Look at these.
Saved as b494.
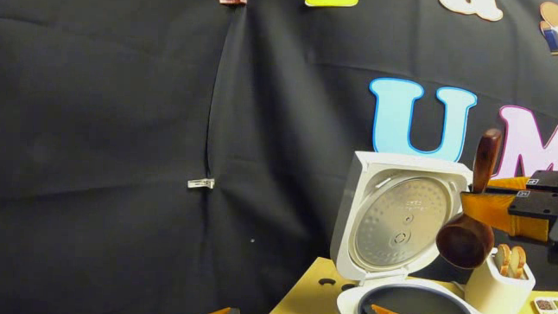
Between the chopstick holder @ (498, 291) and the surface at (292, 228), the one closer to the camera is the chopstick holder @ (498, 291).
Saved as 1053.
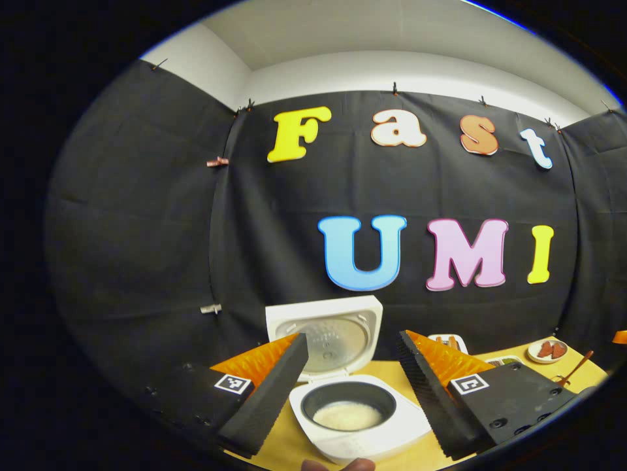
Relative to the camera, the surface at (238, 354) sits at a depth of 84 centimetres.
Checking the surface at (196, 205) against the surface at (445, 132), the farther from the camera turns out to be the surface at (196, 205).
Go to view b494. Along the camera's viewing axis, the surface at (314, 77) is 87 centimetres out.
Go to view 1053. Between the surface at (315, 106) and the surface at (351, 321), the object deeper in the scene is the surface at (315, 106).
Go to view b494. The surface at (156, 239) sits 74 centimetres from the camera.
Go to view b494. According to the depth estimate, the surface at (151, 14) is 62 centimetres from the camera.
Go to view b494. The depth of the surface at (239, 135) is 94 centimetres.
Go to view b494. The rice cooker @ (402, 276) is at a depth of 46 centimetres.
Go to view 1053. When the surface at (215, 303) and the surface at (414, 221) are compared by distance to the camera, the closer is the surface at (414, 221).
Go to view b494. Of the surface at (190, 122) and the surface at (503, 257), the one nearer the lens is the surface at (503, 257).
